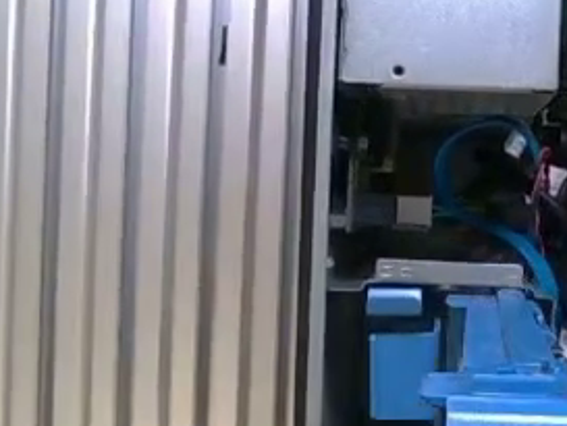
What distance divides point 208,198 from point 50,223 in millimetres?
79

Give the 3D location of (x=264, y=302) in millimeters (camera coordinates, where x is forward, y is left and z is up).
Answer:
(409, 8, -44)

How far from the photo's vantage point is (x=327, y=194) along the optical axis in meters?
0.23

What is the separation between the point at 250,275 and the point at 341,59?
0.20 metres

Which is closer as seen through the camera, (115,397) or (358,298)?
(358,298)

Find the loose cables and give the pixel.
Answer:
(445, 169)

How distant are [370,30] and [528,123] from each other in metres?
0.08

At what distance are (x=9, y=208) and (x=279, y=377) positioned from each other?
0.512 feet

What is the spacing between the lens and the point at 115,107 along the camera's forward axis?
0.42m

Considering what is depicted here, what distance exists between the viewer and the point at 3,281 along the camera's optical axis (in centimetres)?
43.2

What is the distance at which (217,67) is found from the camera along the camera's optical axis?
41.4cm

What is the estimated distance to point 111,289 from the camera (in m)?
0.42

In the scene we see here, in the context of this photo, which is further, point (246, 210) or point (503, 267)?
point (246, 210)

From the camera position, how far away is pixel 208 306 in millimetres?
413

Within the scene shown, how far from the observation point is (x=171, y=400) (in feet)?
1.37

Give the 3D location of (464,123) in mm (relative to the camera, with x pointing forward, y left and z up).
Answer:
(295, -66, 33)

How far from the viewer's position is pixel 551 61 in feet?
0.73
